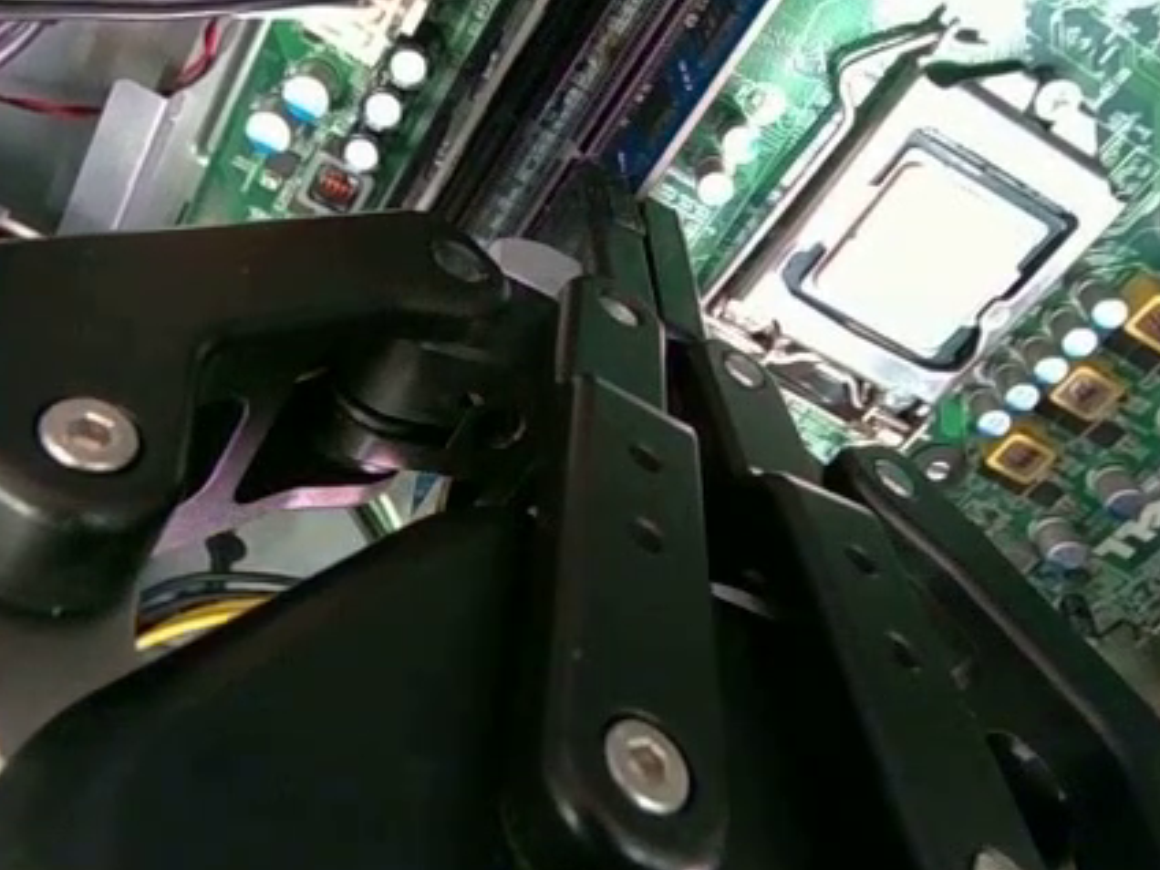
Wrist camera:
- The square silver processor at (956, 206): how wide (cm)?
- Looks like 5.7 cm.
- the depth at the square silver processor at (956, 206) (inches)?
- Around 7.4 in.
